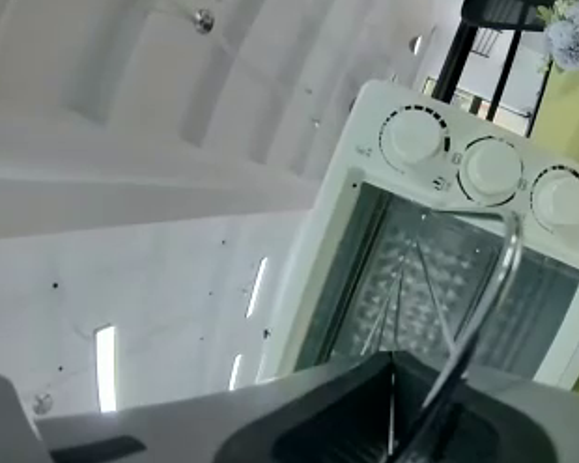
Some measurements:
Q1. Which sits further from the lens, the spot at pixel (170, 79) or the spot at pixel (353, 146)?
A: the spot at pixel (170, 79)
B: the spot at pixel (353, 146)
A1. A: the spot at pixel (170, 79)

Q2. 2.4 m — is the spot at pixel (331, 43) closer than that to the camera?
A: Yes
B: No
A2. B: No

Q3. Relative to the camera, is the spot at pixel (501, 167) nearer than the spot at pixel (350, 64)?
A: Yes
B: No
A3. A: Yes

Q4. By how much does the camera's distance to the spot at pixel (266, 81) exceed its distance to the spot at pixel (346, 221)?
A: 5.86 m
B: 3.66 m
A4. B: 3.66 m

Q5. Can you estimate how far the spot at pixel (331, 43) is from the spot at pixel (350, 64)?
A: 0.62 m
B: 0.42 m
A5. A: 0.62 m

